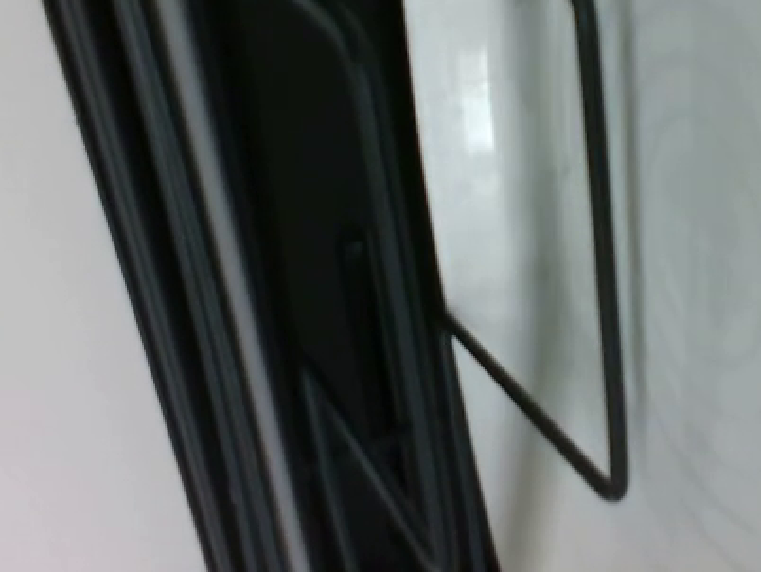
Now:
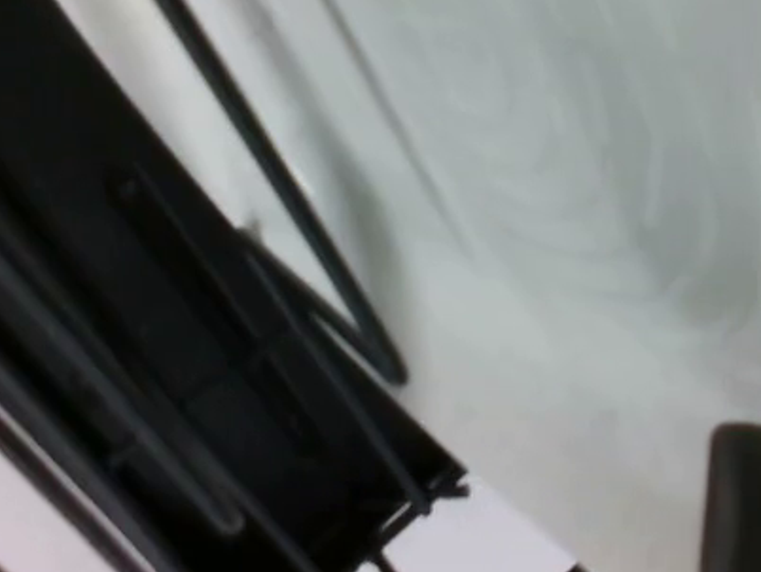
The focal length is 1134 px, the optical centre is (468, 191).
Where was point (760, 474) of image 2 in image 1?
on the gripper
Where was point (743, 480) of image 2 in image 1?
on the gripper
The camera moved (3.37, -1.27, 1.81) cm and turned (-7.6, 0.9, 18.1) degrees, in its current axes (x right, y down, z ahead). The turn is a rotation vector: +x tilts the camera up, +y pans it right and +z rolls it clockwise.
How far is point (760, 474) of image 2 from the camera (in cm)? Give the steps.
In image 1: it moves with the camera, so can't triangulate
Depth by eye ≈ 10.1 cm
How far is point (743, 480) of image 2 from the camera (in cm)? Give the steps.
In image 1: it moves with the camera, so can't triangulate
Depth by eye ≈ 10.0 cm
